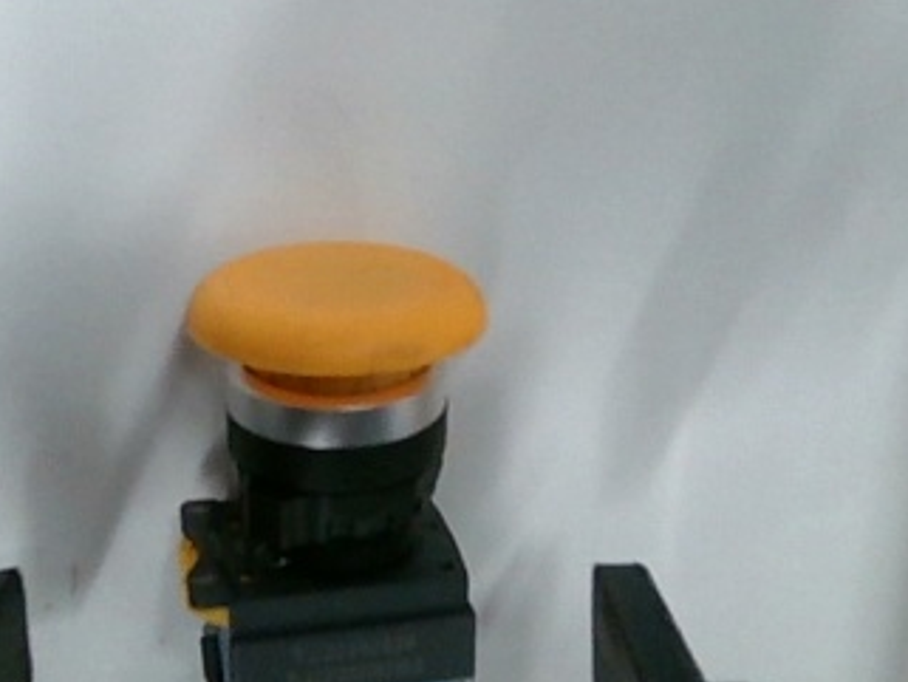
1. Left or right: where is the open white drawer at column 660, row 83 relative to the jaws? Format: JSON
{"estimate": "right"}
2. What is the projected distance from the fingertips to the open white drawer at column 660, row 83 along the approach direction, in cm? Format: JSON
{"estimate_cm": 1.9}
